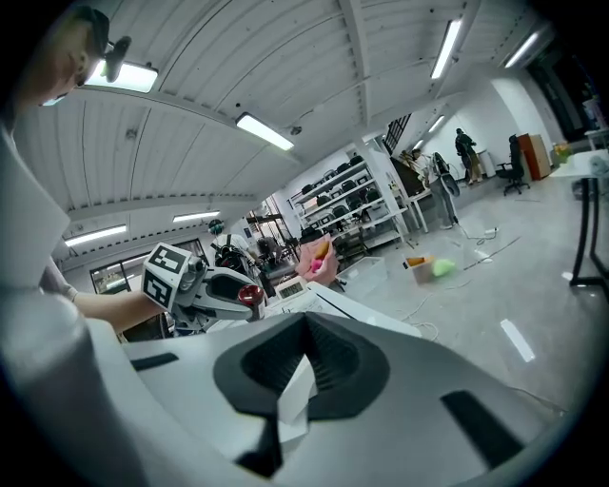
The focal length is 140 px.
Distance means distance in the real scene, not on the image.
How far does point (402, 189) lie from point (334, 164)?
3326 millimetres

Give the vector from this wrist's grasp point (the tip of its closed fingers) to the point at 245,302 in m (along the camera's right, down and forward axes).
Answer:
(-0.092, 0.052, 0.114)

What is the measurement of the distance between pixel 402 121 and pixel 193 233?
8.335 meters

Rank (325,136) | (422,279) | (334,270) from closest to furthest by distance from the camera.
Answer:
(422,279) → (334,270) → (325,136)

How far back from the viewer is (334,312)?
15.21 inches

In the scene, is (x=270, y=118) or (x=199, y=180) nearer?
(x=270, y=118)

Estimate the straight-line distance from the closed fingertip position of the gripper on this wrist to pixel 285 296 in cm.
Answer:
56.4

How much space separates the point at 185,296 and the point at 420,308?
5.096 ft

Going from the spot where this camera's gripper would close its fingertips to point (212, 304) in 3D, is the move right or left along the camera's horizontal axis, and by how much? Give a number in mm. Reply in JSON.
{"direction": "left", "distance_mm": 138}

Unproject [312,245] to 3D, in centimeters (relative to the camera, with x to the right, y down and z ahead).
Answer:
(15.5, 10.0, 257.7)

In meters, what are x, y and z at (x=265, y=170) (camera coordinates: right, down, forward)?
(-0.943, -1.687, 3.210)

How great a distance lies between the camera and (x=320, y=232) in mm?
3166

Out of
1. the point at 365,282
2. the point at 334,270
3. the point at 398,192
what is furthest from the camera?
the point at 398,192

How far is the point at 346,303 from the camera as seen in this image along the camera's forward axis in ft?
1.312

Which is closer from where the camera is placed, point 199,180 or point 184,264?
point 184,264

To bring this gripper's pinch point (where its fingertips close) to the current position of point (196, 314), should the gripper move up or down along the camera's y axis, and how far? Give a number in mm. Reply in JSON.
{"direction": "down", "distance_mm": 73}

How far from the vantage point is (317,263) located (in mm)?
2206

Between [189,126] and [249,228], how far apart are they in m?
3.971

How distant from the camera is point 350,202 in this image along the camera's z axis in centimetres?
295.5

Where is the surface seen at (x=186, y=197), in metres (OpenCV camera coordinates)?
(-2.547, -0.929, 2.517)

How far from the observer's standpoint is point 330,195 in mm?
3190

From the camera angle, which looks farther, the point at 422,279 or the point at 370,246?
the point at 370,246

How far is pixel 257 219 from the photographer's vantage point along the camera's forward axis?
16.732ft

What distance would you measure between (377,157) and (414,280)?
4486 millimetres

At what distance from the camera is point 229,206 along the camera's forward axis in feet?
12.769

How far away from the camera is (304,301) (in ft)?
1.236

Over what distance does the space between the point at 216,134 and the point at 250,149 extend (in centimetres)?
76.6
